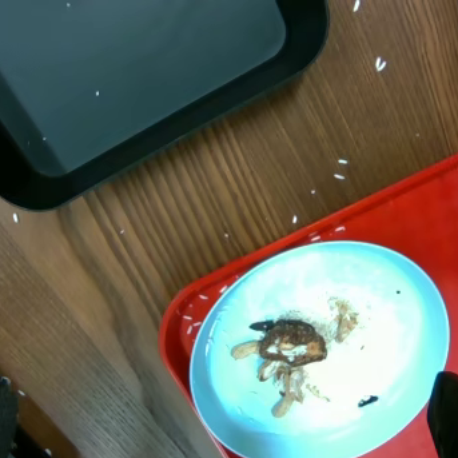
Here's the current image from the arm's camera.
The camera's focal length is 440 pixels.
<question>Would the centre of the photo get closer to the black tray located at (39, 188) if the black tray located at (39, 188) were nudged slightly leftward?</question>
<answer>no</answer>
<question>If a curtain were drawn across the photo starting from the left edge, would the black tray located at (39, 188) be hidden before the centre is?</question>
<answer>yes</answer>
